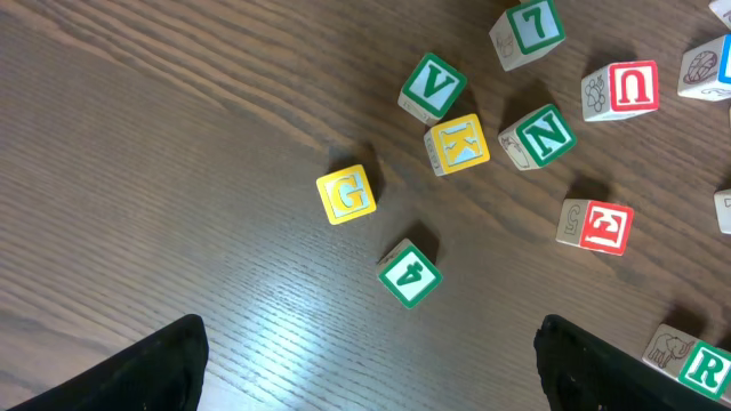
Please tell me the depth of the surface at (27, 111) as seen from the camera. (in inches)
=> about 10.0in
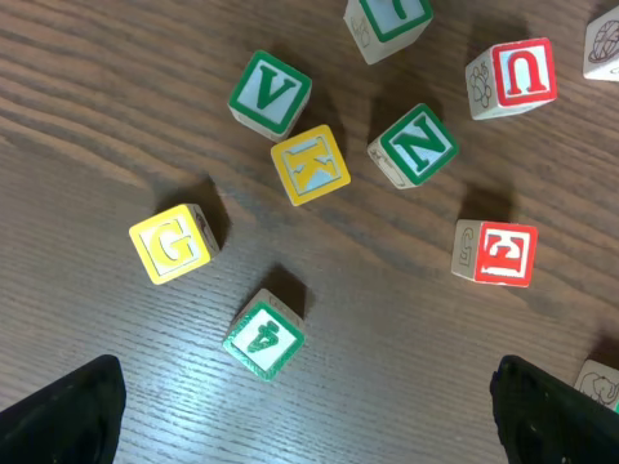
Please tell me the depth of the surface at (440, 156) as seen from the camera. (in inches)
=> about 7.9in
